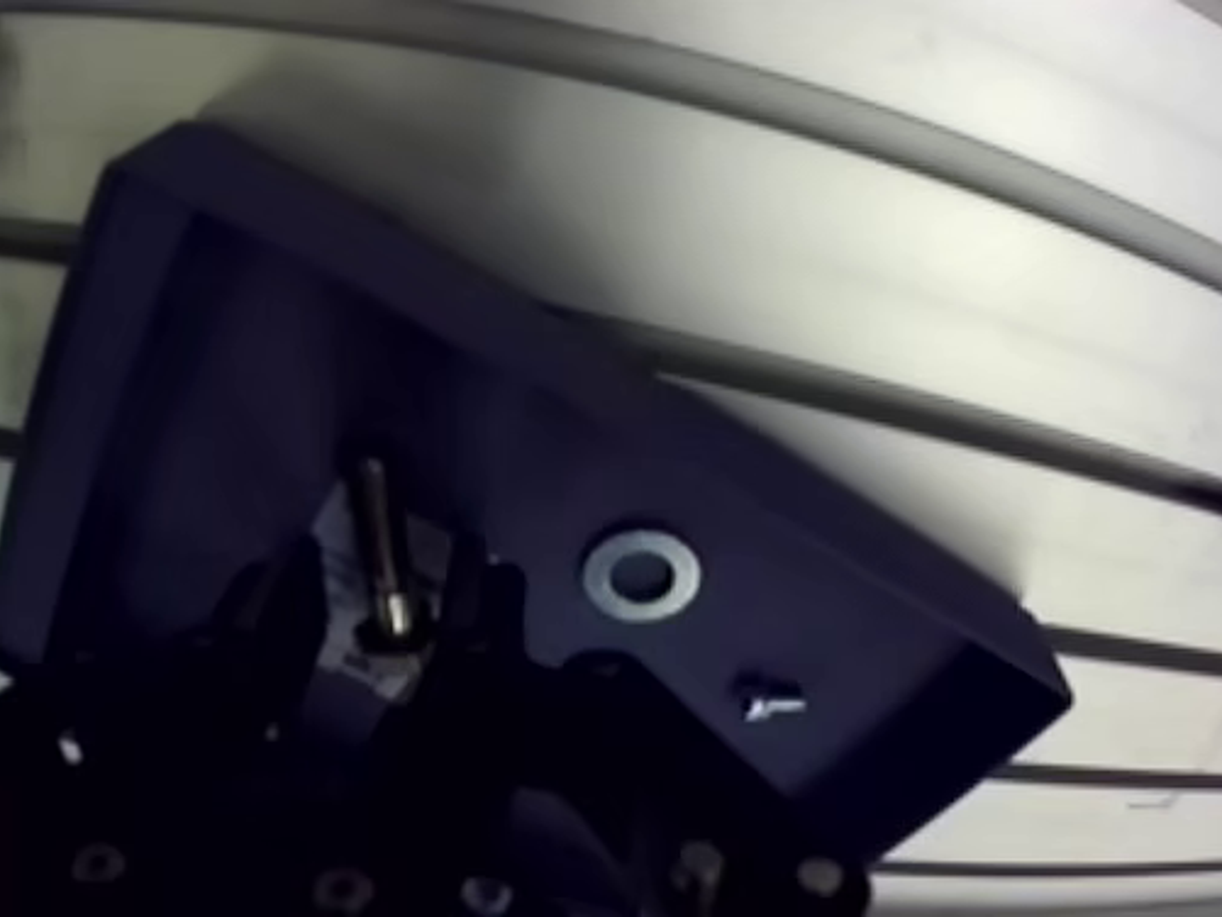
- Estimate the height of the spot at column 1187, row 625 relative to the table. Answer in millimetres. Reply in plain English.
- Its height is 0 mm.
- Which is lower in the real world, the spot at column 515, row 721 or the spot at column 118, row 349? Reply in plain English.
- The spot at column 118, row 349 is lower.
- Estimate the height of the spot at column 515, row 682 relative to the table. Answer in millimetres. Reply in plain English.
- It's 65 mm up.
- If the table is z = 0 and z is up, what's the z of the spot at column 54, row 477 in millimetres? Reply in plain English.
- It's 30 mm up.
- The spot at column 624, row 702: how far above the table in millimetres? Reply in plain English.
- It's 69 mm up.
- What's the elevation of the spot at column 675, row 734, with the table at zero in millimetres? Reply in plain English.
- Its height is 76 mm.
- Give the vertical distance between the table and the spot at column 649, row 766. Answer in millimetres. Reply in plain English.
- It's 82 mm up.
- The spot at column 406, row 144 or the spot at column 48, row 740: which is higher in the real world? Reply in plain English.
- The spot at column 48, row 740 is higher.
